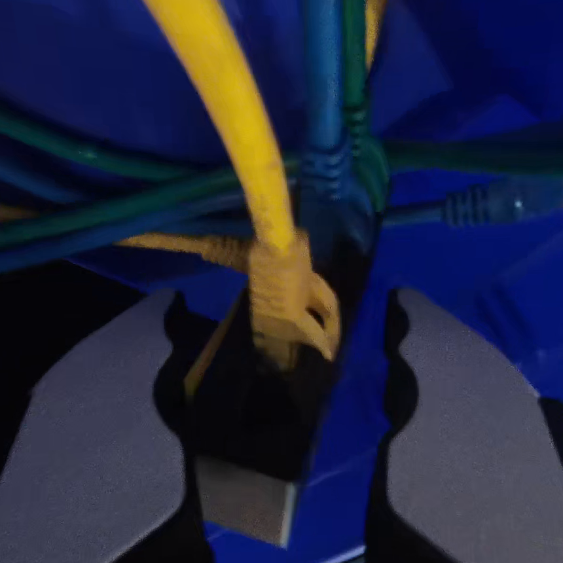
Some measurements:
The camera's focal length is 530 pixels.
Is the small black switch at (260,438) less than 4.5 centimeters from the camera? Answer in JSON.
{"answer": false}

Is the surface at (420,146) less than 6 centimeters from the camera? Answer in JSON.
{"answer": false}

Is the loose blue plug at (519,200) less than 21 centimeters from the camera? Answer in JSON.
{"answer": true}

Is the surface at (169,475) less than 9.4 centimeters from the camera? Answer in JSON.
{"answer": true}

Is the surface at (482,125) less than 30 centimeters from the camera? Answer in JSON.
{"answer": true}

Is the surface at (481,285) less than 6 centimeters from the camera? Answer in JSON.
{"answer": false}

